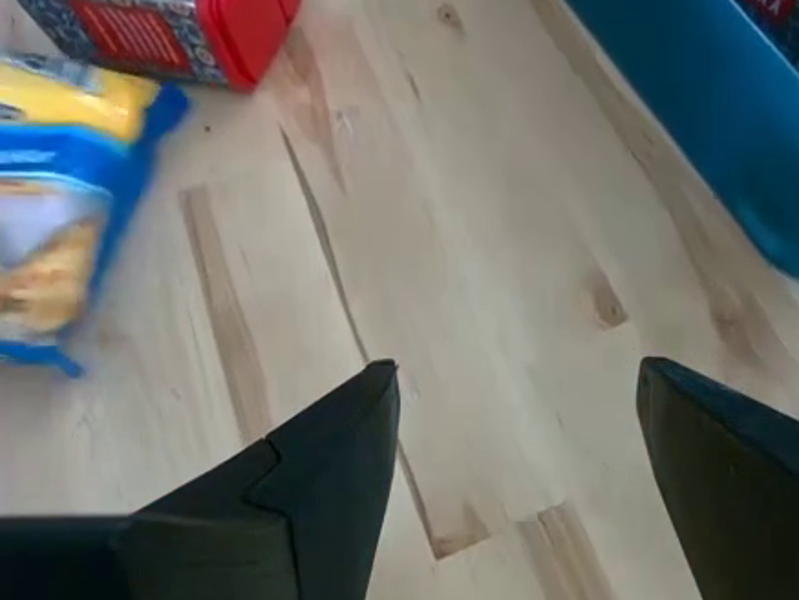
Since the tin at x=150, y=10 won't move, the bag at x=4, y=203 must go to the right in the image to meet it.
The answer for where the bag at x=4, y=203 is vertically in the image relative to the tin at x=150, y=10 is down.
